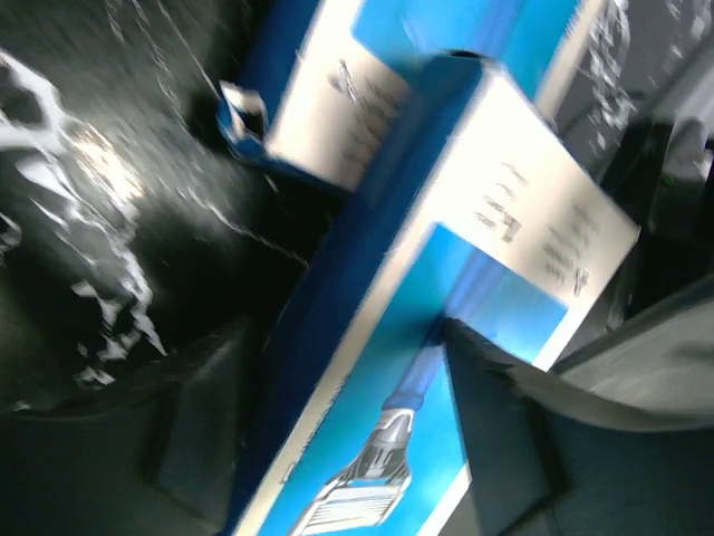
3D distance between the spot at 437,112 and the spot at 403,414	10 cm
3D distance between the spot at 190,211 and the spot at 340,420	8 cm
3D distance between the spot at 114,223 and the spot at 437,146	10 cm
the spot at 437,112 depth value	12 cm
